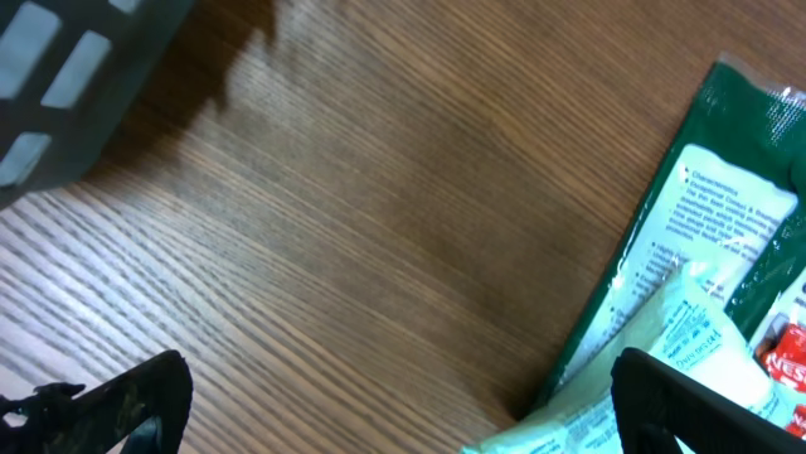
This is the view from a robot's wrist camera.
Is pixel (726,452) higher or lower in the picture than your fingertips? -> Lower
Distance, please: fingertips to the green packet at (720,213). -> Approximately 164 millimeters
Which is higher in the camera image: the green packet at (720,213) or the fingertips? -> The green packet at (720,213)
